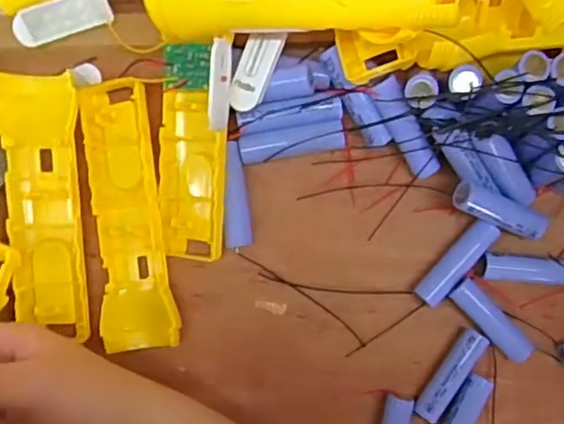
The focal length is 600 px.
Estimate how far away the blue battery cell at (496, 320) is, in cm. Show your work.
Opposite edges: (457, 286), (528, 359)
Actual size: about 6.7 cm
Size in the image = sqrt((528 - 457)^2 + (359 - 286)^2) = 102 px
Depth = focal length * actual size / size in the image = 600 * 6.7 / 102 = 39.4 cm
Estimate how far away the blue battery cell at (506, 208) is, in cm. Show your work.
Opposite edges: (454, 191), (545, 231)
Actual size: about 6.3 cm
Size in the image = sqrt((545 - 454)^2 + (231 - 191)^2) = 99 px
Depth = focal length * actual size / size in the image = 600 * 6.3 / 99 = 38.2 cm
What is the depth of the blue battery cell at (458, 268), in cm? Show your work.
Opposite edges: (491, 223), (422, 300)
Actual size: about 6.7 cm
Size in the image = sqrt((491 - 422)^2 + (300 - 223)^2) = 103 px
Depth = focal length * actual size / size in the image = 600 * 6.7 / 103 = 39.0 cm
